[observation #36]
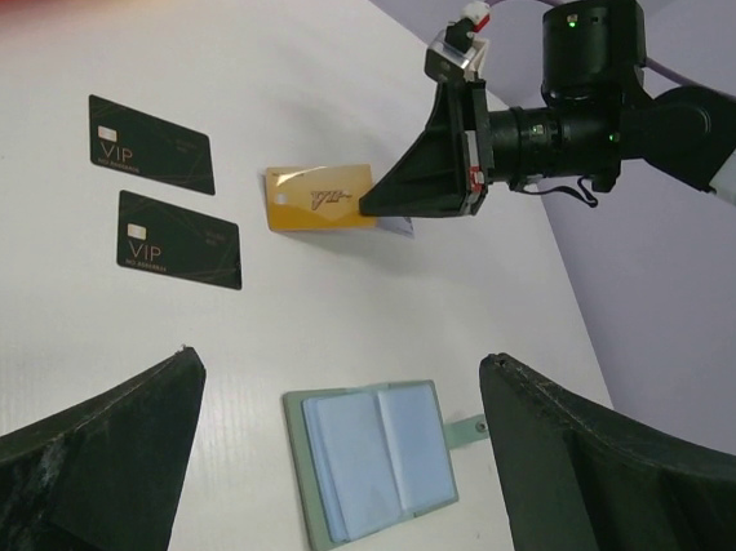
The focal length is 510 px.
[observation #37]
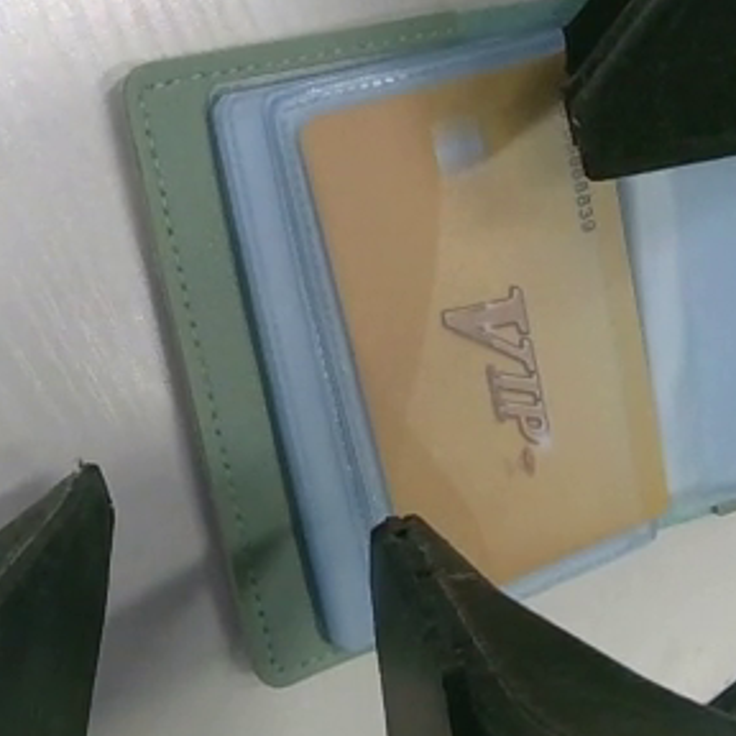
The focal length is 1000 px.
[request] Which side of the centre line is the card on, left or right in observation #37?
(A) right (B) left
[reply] A
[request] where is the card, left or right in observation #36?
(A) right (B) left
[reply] B
